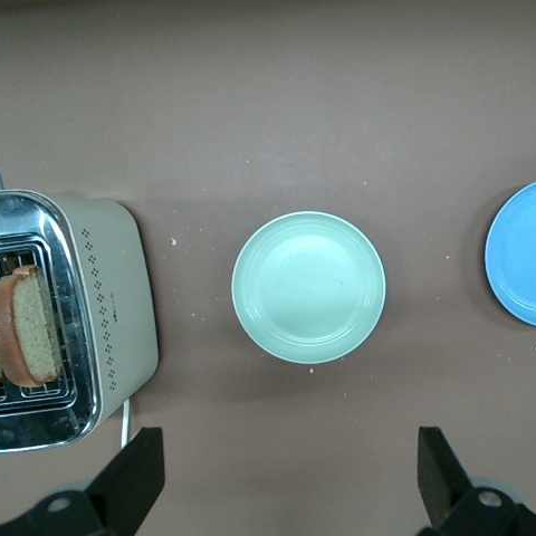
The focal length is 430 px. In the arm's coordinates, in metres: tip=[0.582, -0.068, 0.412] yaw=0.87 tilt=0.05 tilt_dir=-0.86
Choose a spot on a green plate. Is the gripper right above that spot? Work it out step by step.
Green plate: pixel (309, 276)
Going straight down, the gripper lands at: (314, 277)
Offset right in the picture ≈ -0.006 m
Offset up in the picture ≈ 0.002 m
Picture right, in the arm's axes = (cos(yaw), sin(yaw)) = (cos(0.87), sin(0.87)) = (0.645, 0.764)
Picture up, in the arm's axes = (-sin(yaw), cos(yaw)) = (-0.764, 0.645)
Move = offset right × picture right + offset up × picture up = -0.006 × (0.645, 0.764) + 0.002 × (-0.764, 0.645) = (-0.005, -0.003) m
Target = tip + move = (0.582, -0.068) + (-0.005, -0.003) = (0.577, -0.071) m
Distance to move = √((-0.005)² + (-0.003)²) = 0.006 m
Lined up (within 0.02 m)? 0.006 < 0.02, so yes
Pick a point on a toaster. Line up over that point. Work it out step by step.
Toaster: pixel (84, 242)
Going straight down, the gripper lands at: (314, 277)
Offset right in the picture ≈ -0.222 m
Offset up in the picture ≈ 0.060 m
Picture right, in the arm's axes = (cos(yaw), sin(yaw)) = (cos(0.87), sin(0.87)) = (0.645, 0.764)
Picture up, in the arm's axes = (-sin(yaw), cos(yaw)) = (-0.764, 0.645)
Move = offset right × picture right + offset up × picture up = -0.222 × (0.645, 0.764) + 0.060 × (-0.764, 0.645) = (-0.189, -0.131) m
Target = tip + move = (0.582, -0.068) + (-0.189, -0.131) = (0.393, -0.199) m
Distance to move = √((-0.189)² + (-0.131)²) = 0.230 m
Lined up before moving (within 0.02 m)? 0.230 ≥ 0.02, so no
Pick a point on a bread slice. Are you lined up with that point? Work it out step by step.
Bread slice: pixel (21, 312)
Going straight down, the gripper lands at: (314, 277)
Offset right in the picture ≈ -0.247 m
Offset up in the picture ≈ 0.005 m (as if seen from straight overhead; perspective puts the point's pixel below the landing spot)
Picture right, in the arm's axes = (cos(yaw), sin(yaw)) = (cos(0.87), sin(0.87)) = (0.645, 0.764)
Picture up, in the arm's axes = (-sin(yaw), cos(yaw)) = (-0.764, 0.645)
Move = offset right × picture right + offset up × picture up = -0.247 × (0.645, 0.764) + 0.005 × (-0.764, 0.645) = (-0.163, -0.185) m
Target = tip + move = (0.582, -0.068) + (-0.163, -0.185) = (0.419, -0.253) m
Distance to move = √((-0.163)² + (-0.185)²) = 0.247 m
Lined up (within 0.02 m)? 0.247 ≥ 0.02, so no
